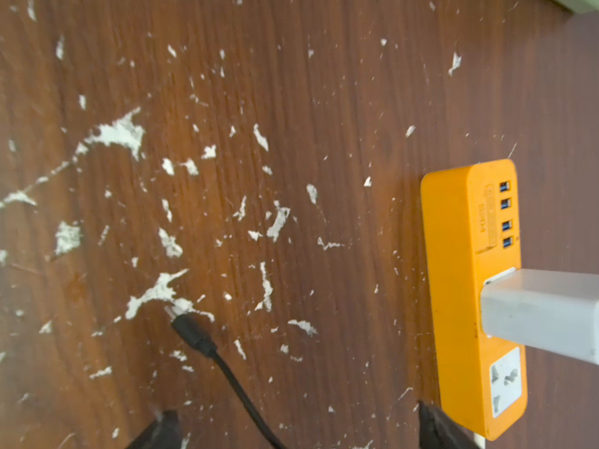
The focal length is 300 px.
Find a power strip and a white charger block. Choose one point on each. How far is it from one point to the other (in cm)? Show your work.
Power strip: at (469, 197), depth ≈ 16.8 cm
White charger block: at (548, 310), depth ≈ 14.8 cm
Offset in the image plane ≈ 6.1 cm
Depth offset = 16.8 - 14.8 = 2.0 cm
Straight-line distance = sqrt(offset in the image plane^2 + depth offset^2) = sqrt(6.1^2 + 2.0^2) = 6.4 cm
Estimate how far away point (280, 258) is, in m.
0.150
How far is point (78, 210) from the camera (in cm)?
11.1
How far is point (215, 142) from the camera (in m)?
0.134
